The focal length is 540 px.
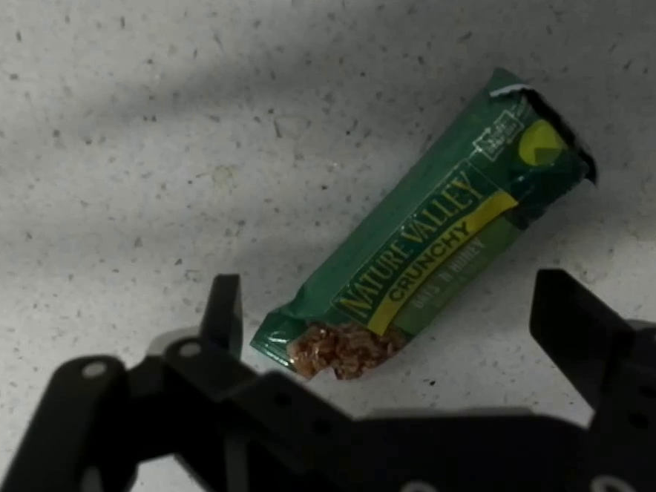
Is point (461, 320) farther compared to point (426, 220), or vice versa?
point (461, 320)

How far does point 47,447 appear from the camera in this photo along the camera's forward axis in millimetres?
83

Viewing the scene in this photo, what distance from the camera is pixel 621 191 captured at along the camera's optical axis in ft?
0.69

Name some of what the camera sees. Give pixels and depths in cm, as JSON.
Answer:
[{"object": "packet", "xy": [421, 238], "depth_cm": 17.8}]

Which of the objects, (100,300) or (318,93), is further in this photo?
(100,300)

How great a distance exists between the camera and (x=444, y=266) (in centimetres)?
18.5

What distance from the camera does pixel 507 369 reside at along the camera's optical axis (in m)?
0.25

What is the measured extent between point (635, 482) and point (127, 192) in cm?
15.7

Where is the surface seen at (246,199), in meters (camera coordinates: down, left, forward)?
(-0.016, 0.029, 0.187)

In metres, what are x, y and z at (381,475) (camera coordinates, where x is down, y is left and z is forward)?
(0.031, -0.007, 0.075)

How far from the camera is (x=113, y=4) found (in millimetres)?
149

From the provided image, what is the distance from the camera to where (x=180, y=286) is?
0.660ft

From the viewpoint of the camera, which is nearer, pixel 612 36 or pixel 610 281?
pixel 612 36

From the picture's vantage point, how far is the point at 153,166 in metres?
0.18

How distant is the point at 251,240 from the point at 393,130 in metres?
0.06

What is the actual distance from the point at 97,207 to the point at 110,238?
13mm

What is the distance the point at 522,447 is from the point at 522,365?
0.567ft

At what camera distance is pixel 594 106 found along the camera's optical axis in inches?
7.53
